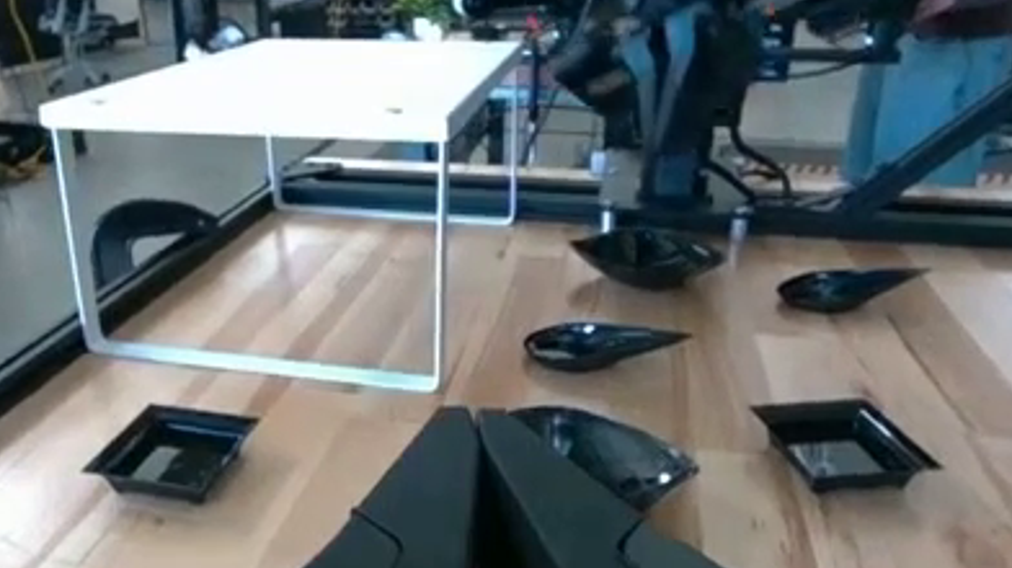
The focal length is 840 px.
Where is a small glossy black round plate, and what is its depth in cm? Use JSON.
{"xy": [576, 344], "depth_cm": 50.9}
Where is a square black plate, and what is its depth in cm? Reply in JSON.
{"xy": [171, 455], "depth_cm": 41.5}
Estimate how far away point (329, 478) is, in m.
0.401
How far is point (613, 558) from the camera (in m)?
0.066
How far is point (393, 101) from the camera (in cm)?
45.8
